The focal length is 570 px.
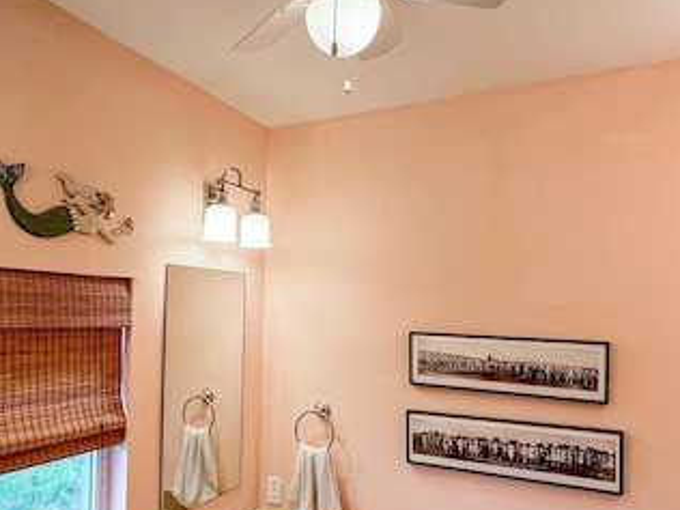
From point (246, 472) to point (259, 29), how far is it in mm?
1781

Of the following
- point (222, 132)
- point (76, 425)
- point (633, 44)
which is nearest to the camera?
point (76, 425)

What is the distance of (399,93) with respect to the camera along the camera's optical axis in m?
2.25

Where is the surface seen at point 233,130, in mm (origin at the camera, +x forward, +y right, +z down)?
(2351, -458, -503)

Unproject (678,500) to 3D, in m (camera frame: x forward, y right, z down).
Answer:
(1.87, 1.04, 0.78)

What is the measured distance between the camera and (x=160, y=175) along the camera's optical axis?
1.94m

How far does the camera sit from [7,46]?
143cm

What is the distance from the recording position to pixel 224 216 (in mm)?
2028

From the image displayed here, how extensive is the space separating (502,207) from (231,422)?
1.35 m

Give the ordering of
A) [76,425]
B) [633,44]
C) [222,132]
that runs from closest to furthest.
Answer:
[76,425], [633,44], [222,132]

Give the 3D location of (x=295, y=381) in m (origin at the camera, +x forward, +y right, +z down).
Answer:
(2.42, -0.21, 0.56)

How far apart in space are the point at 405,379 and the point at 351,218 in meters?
0.69

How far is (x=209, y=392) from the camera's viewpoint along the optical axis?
2136mm

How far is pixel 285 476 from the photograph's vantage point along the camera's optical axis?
7.89 ft

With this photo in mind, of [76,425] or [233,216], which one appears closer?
[76,425]

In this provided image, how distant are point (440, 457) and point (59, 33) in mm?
1907

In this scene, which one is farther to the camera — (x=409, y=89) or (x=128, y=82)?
(x=409, y=89)

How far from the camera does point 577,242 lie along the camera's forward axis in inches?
81.5

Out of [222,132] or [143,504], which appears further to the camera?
[222,132]

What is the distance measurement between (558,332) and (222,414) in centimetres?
129

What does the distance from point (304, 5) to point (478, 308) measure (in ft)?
4.17

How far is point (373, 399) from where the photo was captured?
2.28 metres

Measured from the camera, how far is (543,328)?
207 cm
